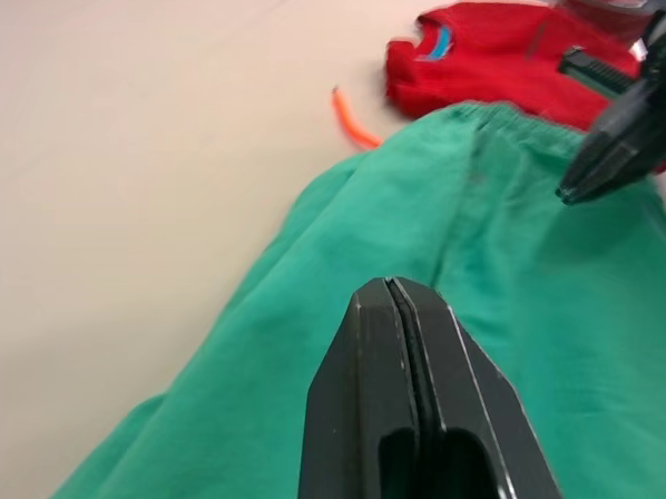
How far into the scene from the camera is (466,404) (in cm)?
5.8

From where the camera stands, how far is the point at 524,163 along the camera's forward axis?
0.783ft

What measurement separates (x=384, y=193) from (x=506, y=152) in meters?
0.087

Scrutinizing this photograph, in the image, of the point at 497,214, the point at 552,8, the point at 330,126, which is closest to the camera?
the point at 497,214

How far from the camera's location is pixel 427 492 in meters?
0.061

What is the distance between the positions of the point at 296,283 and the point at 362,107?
19.8cm

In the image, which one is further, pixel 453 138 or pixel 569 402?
pixel 453 138

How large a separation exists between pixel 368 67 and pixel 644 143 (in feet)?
0.785

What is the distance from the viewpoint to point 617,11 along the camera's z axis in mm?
441

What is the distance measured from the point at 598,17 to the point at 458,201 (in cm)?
39.5

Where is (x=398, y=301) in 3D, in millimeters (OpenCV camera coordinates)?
(11, 9, 77)

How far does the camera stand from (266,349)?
0.448ft

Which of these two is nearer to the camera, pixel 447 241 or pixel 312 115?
pixel 447 241

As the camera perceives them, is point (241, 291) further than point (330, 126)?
No

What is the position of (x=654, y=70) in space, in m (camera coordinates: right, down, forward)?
(0.140, -0.078, 0.186)

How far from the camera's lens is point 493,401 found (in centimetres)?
6.0

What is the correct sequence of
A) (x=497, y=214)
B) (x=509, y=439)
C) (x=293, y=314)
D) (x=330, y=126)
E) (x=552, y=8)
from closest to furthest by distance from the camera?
(x=509, y=439), (x=293, y=314), (x=497, y=214), (x=330, y=126), (x=552, y=8)

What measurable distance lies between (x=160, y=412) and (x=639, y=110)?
21.4 cm

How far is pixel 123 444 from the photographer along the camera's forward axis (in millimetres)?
122

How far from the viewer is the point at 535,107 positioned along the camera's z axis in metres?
0.313

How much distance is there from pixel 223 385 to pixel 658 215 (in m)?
0.224

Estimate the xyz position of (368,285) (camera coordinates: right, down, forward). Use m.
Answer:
(0.007, 0.007, 0.085)

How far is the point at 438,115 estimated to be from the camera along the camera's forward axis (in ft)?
0.853
